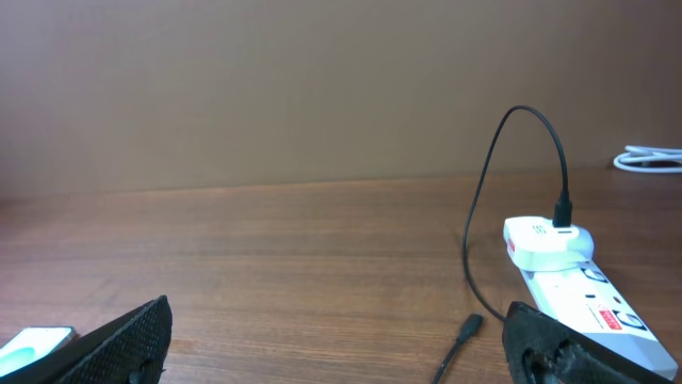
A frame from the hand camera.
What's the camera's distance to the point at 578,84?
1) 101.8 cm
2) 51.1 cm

2

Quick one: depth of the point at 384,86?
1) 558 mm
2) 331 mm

1

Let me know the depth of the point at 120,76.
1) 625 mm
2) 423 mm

1

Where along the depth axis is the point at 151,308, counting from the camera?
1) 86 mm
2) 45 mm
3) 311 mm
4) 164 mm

1

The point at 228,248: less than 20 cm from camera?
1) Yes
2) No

2

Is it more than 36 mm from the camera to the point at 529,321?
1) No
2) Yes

2

